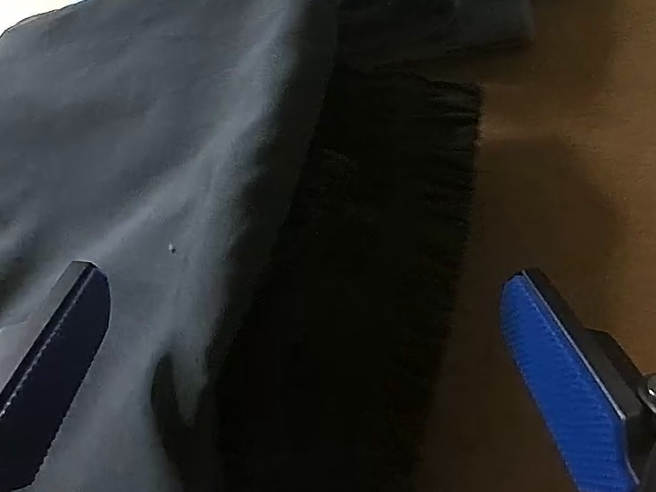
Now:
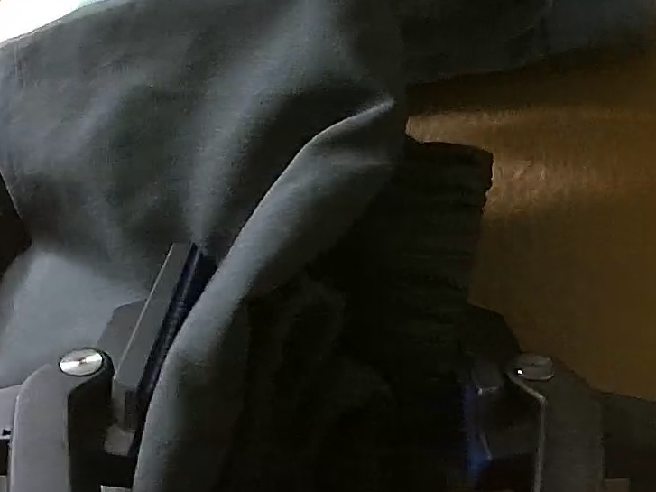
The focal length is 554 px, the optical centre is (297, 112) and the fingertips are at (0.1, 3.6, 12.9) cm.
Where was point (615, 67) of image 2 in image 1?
[499, 55]
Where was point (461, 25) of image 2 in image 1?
[398, 27]
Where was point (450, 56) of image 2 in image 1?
[385, 48]
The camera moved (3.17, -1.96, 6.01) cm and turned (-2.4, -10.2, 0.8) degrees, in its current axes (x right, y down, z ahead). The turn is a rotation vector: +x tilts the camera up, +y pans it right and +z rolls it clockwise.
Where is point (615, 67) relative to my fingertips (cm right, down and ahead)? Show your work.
Match in image 1: (499, 55)
Lens distortion: large, but it mostly cancels out here
Corrected for the turn = (499, 55) rotated by (2.4, 10.2, -0.8) degrees = (620, 22)
Parallax in y = 22 - 67 = -45 px
Pixels from centre = 22 - 112 = -90 px
Depth = (focal length × move down - pixels from centre × move ahead) / parallax = (554 × (-1.96) - (-90) × 6.01) / (-45) = (-1085.84 - (-540.9)) / (-45) = -544.94 / (-45) = 12.1 cm
Right of the camera ≈ 7.9 cm
Down from the camera ≈ -1.1 cm
Offset = (right, down, depth) - fingertips = (7.9, -1.1, 12.1) - (0.1, 3.6, 12.9) = (7.8, -4.7, -0.8) cm
If I closed now, would that point be between the fingertips? no
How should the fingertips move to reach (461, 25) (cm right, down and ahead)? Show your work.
Match in image 1: (398, 27)
Lens distortion: small
Corrected for the turn = (398, 27) rotated by (2.4, 10.2, -0.8) degrees = (504, -4)
Parallax in x = 504 - 461 = 43 px
Pixels from centre = 504 - 297 = 207 px
Depth = (focal length × move right - pixels from centre × move ahead) / parallax = (554 × 3.17 - 207 × 6.01) / 43 = (1756.18 - 1244.07) / 43 = 512.11 / 43 = 11.9 cm
Right of the camera ≈ 3.6 cm
Down from the camera ≈ -2.0 cm
Offset = (right, down, depth) - fingertips = (3.6, -2.0, 11.9) - (0.1, 3.6, 12.9) = (3.5, -5.6, -1.0) cm
If I closed now, would that point be between the fingertips? no
